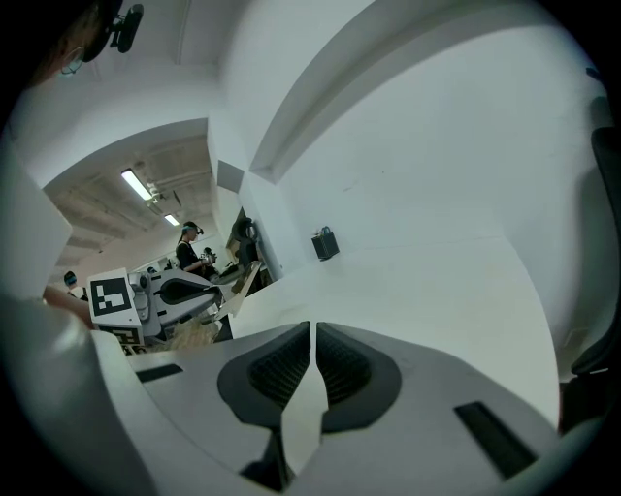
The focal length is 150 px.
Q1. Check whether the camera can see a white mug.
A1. No.

